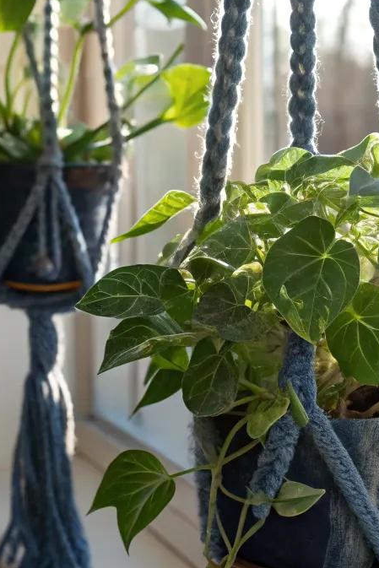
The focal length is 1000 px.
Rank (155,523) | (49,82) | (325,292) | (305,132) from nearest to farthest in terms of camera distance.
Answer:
(325,292), (305,132), (49,82), (155,523)

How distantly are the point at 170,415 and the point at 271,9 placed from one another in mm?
539

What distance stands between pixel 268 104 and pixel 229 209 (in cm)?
55

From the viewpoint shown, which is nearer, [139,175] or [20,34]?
[20,34]

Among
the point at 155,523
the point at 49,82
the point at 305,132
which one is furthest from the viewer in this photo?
the point at 155,523

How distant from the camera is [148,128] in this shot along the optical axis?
2.95 feet

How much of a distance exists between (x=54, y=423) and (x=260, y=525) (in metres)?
0.58

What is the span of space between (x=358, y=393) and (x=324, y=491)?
2.6 inches

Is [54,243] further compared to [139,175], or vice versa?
[139,175]

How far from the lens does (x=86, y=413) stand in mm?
1557

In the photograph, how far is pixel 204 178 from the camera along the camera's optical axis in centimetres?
50

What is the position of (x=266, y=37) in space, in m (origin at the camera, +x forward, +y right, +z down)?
(1.02, 0.08, -0.25)

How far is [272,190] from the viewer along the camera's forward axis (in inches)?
18.9

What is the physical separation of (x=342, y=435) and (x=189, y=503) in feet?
2.36

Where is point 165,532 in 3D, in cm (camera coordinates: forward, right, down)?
(119, -3, 28)

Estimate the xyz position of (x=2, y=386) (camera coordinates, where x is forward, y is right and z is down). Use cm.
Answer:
(148, -27, 15)

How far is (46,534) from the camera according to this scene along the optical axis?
1061 mm

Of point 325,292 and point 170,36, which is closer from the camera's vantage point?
point 325,292

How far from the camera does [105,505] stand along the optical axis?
1.58 feet

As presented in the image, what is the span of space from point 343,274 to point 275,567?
15 cm

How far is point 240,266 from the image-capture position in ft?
1.50

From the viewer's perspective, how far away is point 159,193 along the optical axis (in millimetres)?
1333

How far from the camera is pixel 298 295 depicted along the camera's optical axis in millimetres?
409
